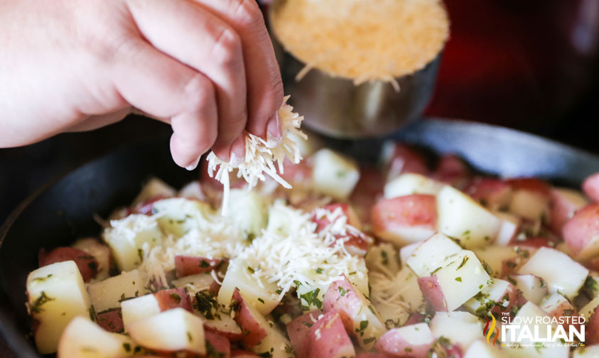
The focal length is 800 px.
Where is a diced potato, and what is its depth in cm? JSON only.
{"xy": [55, 301], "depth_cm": 25.4}
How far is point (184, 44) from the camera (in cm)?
23.1
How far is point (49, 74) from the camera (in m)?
0.245
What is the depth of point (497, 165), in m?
0.379
